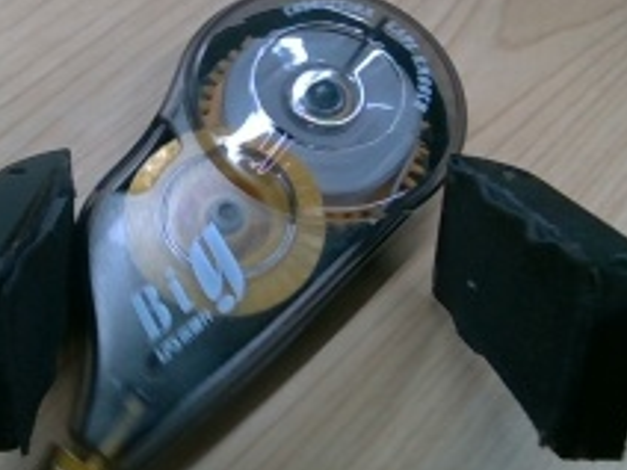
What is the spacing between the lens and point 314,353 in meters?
0.106

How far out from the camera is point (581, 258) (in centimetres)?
7.1

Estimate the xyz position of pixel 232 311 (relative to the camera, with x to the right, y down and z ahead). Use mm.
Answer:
(-12, 11, 92)

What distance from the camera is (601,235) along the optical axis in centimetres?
7.6

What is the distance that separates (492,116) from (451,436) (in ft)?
0.201

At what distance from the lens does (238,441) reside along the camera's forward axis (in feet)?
0.321

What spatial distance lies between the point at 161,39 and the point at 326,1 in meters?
0.038

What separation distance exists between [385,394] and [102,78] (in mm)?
76

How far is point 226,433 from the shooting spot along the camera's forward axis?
9.8cm

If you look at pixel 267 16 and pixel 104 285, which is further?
pixel 267 16

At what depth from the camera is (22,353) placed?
67 mm

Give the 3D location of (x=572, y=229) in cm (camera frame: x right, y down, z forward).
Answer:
(2.8, -0.1, 7.6)

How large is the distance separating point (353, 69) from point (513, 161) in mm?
41

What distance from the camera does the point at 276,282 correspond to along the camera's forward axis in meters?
0.094

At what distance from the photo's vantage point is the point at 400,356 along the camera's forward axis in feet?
0.357

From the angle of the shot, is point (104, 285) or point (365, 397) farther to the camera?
point (365, 397)

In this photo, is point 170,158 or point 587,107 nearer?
point 170,158
